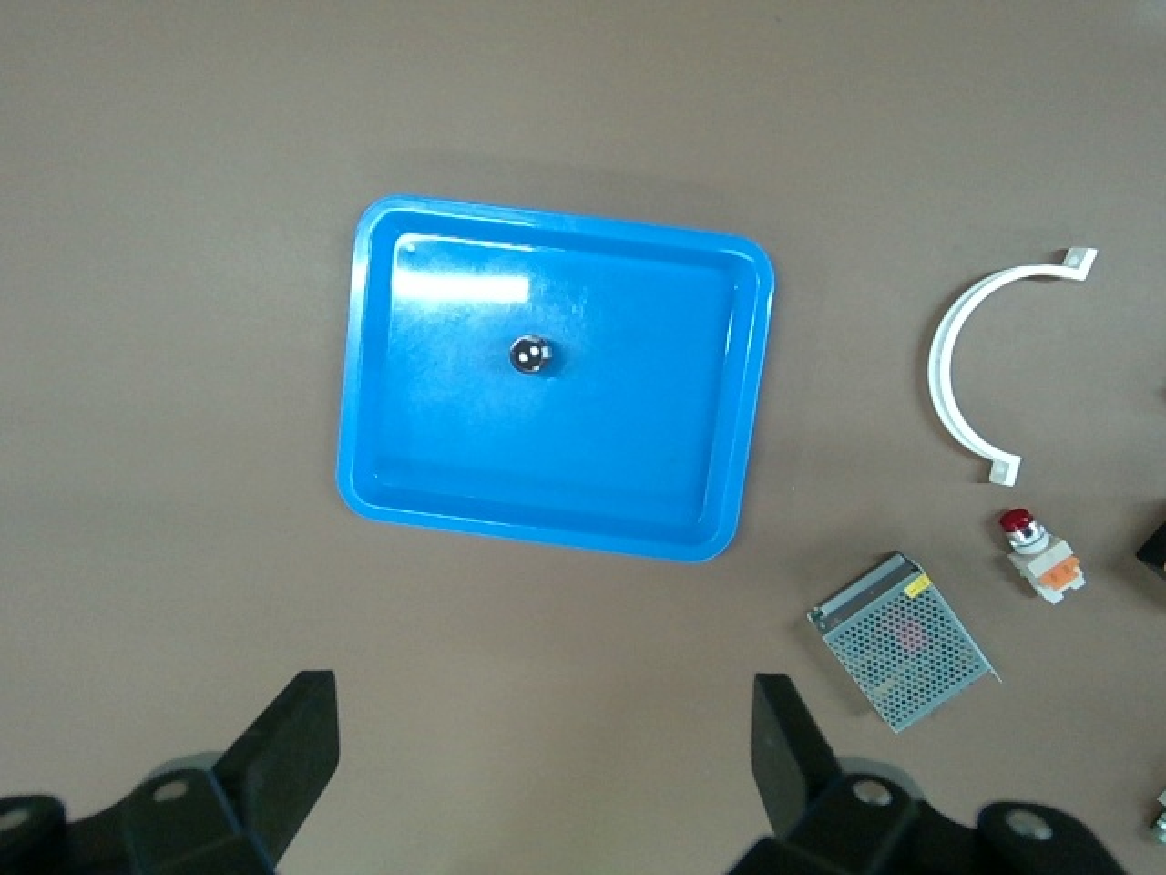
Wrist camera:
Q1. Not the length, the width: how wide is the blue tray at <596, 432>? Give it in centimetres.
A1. About 33.5 cm

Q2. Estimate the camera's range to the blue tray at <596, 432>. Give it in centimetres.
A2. About 60.2 cm

